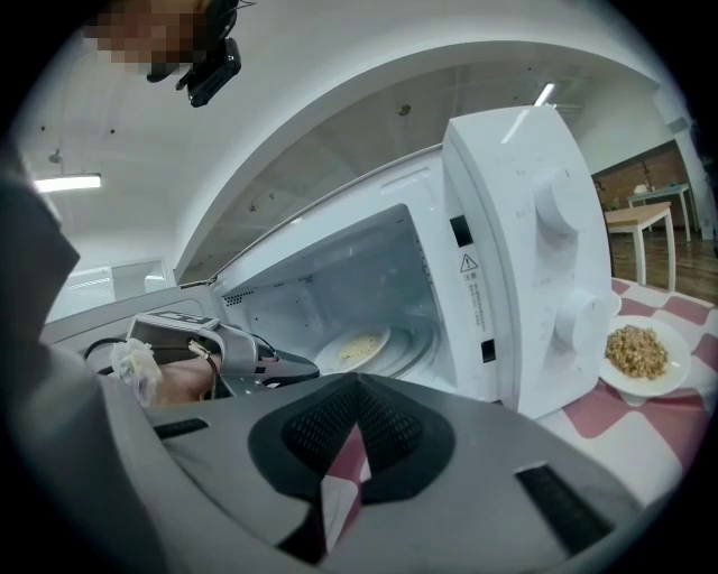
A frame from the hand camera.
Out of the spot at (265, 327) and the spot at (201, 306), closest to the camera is the spot at (201, 306).
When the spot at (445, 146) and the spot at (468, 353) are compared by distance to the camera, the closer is the spot at (445, 146).
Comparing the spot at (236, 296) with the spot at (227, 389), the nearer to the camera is the spot at (227, 389).
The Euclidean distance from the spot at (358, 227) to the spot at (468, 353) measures 14 cm.
